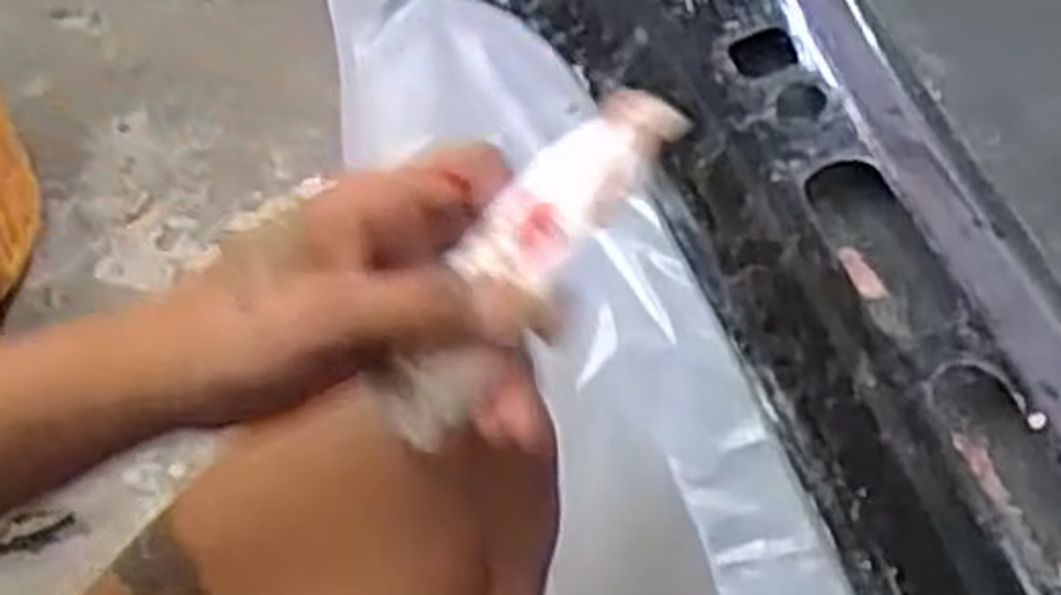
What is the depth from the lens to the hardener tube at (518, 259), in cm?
45.6
